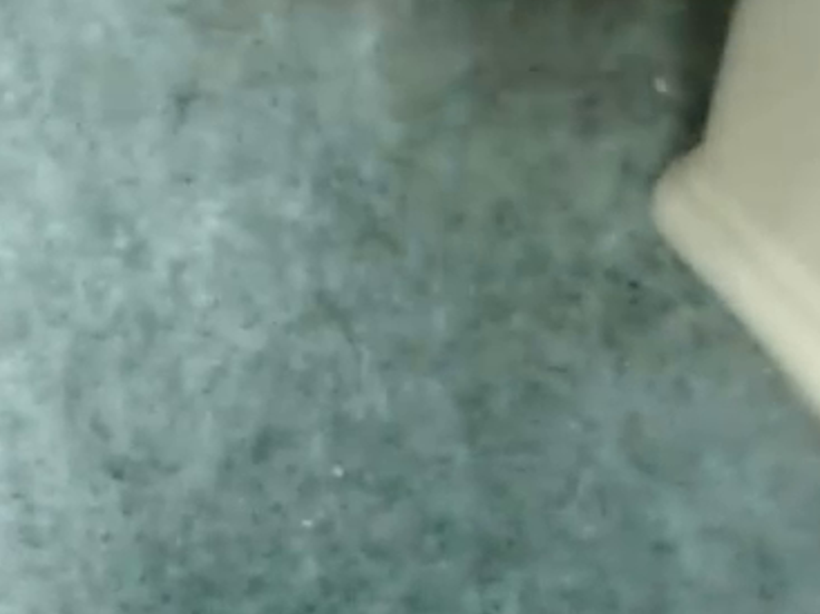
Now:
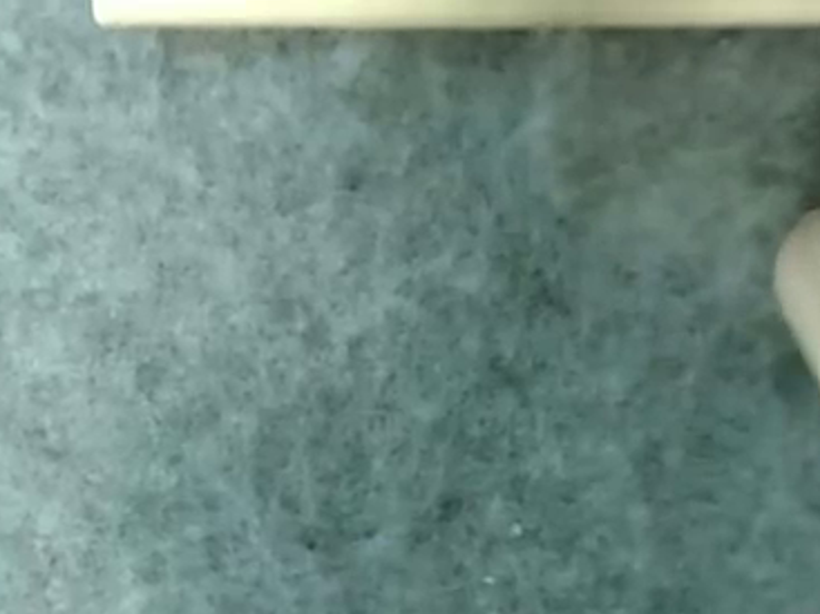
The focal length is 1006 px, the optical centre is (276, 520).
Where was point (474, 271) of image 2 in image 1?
[302, 198]
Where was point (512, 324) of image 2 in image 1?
[340, 256]
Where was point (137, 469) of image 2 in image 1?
out of view
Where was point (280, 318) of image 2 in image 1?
[100, 233]
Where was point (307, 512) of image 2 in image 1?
[117, 438]
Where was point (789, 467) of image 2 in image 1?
[616, 421]
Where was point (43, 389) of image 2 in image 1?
out of view
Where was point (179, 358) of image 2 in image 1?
out of view
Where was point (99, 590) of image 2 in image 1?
out of view
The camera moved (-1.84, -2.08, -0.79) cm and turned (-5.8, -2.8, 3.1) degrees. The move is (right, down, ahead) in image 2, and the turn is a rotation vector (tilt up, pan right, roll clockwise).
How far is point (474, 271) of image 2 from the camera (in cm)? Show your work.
Same point in image 1: (302, 198)
Lens distortion: small
Corrected for the turn = (302, 198) rotated by (5.8, 2.8, -3.1) degrees = (332, 78)
Shift in y = 78 - 271 = -193 px
Pixels from centre = 78 - 520 = -442 px
Depth = (focal length × move down - pixels from centre × move ahead) / shift = (1006 × (-2.08) - (-442) × (-0.79)) / (-193) = (-2092.48 - 349.18) / (-193) = -2441.66 / (-193) = 12.7 cm
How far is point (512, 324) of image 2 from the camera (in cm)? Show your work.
Same point in image 1: (340, 256)
Lens distortion: small
Corrected for the turn = (340, 256) rotated by (5.8, 2.8, -3.1) degrees = (375, 138)
Shift in y = 138 - 324 = -186 px
Pixels from centre = 138 - 520 = -382 px
Depth = (focal length × move down - pixels from centre × move ahead) / shift = (1006 × (-2.08) - (-382) × (-0.79)) / (-186) = (-2092.48 - 301.78) / (-186) = -2394.26 / (-186) = 12.9 cm
